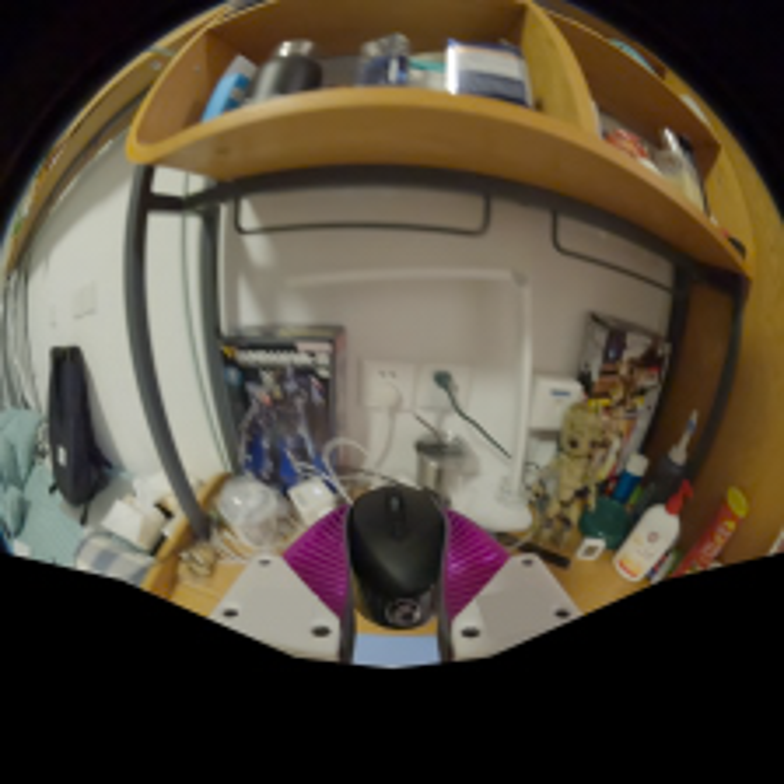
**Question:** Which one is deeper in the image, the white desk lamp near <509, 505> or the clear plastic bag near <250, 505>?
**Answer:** the white desk lamp

